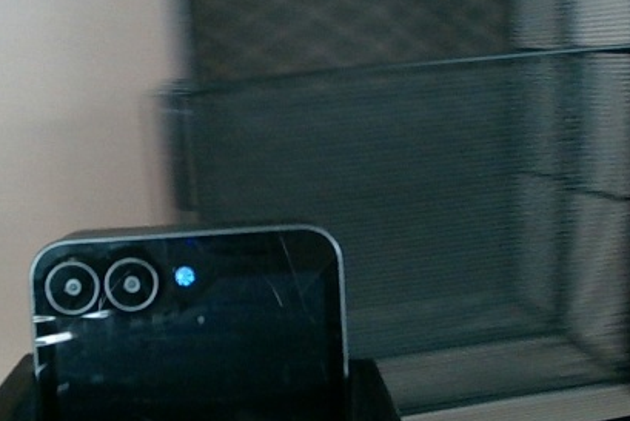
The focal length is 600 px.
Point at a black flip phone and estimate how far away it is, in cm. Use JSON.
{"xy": [190, 347], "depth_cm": 14.4}
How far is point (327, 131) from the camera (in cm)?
41.9
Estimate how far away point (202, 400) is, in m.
0.145
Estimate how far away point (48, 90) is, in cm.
39.7
